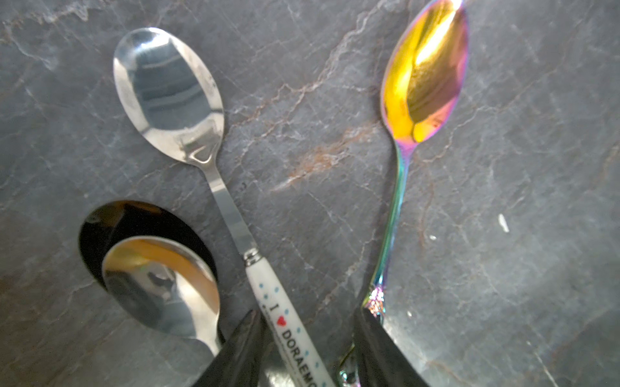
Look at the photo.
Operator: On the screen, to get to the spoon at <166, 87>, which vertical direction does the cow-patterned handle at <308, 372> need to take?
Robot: up
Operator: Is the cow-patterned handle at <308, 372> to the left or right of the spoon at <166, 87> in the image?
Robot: right
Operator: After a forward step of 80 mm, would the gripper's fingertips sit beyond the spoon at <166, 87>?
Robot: yes
